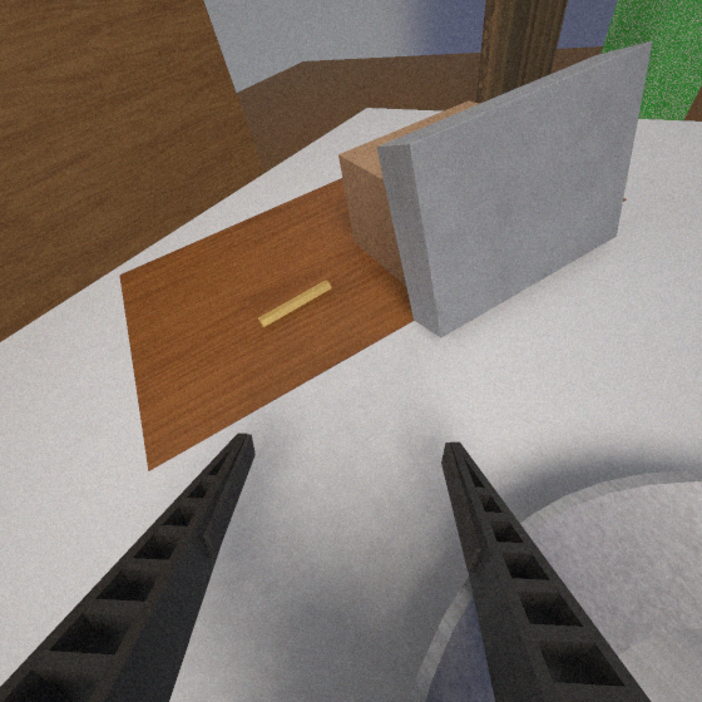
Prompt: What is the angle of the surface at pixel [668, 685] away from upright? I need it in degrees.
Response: 90 deg

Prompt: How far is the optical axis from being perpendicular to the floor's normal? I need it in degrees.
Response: 50 deg

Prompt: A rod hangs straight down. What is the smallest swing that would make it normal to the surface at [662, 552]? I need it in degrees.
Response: 32 deg

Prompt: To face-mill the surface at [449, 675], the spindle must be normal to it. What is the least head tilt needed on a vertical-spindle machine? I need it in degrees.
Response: 33 deg

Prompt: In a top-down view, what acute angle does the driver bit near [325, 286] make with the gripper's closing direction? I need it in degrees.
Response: 37 deg

